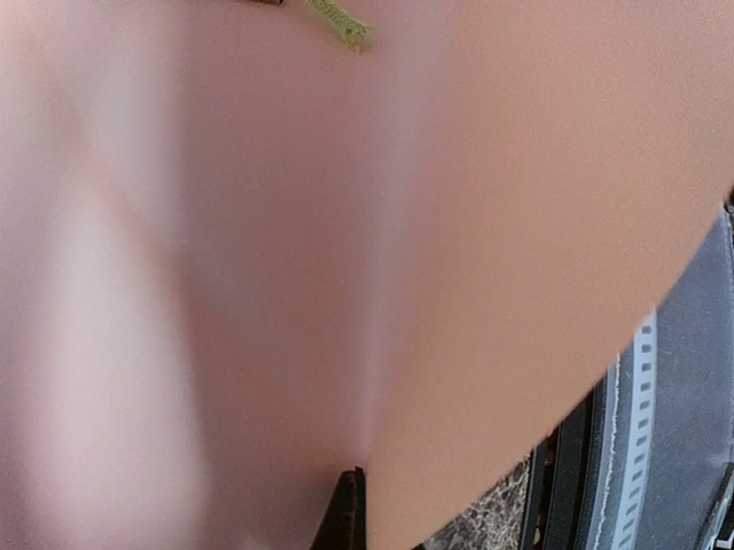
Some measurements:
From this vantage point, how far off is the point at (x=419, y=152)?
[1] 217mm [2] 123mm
2
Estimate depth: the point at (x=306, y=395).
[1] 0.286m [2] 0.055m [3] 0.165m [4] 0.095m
4
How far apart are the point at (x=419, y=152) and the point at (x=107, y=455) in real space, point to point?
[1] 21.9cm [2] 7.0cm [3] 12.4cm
3
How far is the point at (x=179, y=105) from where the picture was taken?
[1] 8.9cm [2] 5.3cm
1
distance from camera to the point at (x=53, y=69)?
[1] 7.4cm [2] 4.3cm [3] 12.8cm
1
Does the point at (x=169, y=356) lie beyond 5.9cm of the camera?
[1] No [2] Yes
2
